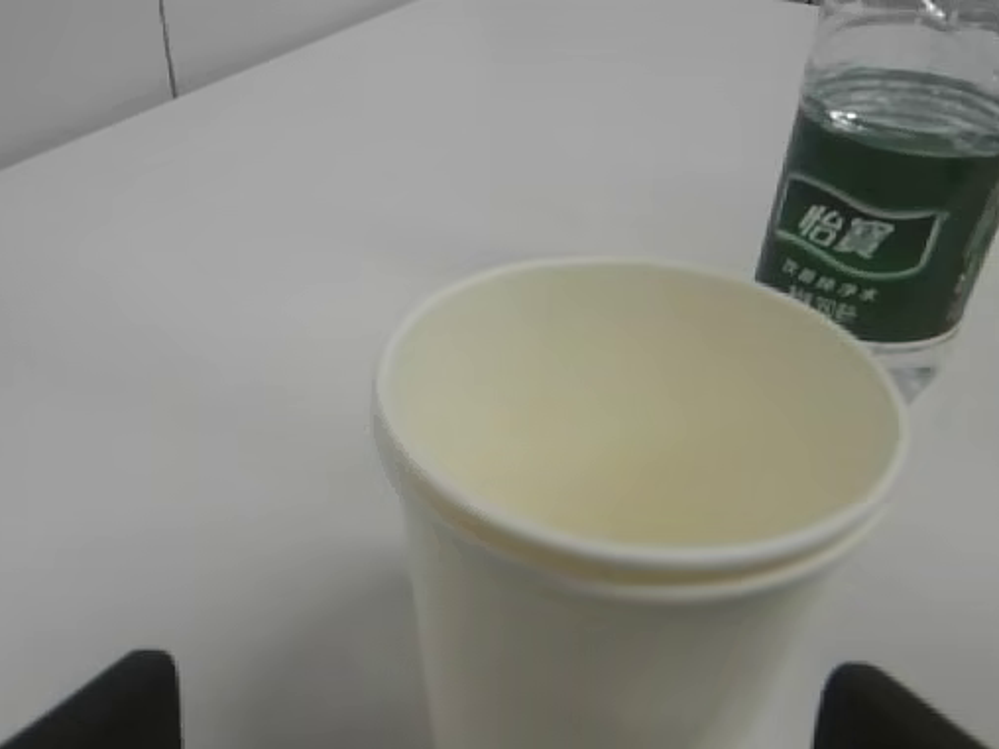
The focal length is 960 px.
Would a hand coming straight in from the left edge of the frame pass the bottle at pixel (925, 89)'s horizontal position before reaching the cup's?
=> no
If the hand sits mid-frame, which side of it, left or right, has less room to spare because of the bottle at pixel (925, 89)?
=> right
